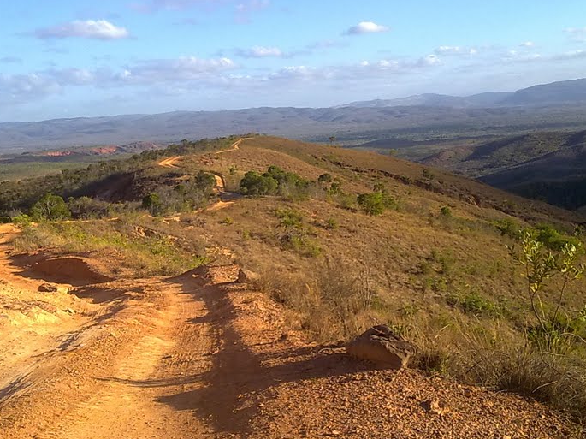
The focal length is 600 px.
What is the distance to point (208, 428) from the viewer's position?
17.0 feet

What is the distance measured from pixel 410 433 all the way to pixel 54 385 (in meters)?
3.97

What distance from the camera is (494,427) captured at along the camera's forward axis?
4288mm

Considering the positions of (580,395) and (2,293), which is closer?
(580,395)

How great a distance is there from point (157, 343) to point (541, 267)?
521 centimetres

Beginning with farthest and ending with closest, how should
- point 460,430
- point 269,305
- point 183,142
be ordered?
1. point 183,142
2. point 269,305
3. point 460,430

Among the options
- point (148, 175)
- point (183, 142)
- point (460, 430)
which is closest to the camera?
point (460, 430)

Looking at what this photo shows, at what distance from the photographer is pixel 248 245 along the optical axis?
20.1m

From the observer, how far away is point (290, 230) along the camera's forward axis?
80.1ft

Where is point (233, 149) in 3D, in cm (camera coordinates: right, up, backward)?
(-529, 635, -5452)

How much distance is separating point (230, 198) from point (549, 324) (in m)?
27.1

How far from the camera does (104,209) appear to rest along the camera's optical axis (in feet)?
99.5

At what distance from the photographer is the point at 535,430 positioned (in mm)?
4244

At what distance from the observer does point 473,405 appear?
184 inches

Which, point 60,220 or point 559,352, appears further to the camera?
point 60,220

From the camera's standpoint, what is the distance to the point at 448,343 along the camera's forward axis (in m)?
5.74

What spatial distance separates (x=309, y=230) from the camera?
25.3 metres

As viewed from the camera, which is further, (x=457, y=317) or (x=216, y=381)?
(x=457, y=317)

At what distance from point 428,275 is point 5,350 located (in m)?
15.5

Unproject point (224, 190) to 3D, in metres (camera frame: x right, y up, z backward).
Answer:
(-3.99, 1.71, -35.46)

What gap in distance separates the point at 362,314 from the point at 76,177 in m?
45.6

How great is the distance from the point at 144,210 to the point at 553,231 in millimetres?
18627

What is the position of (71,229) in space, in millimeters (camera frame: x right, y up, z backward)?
(-7393, -344, -20526)
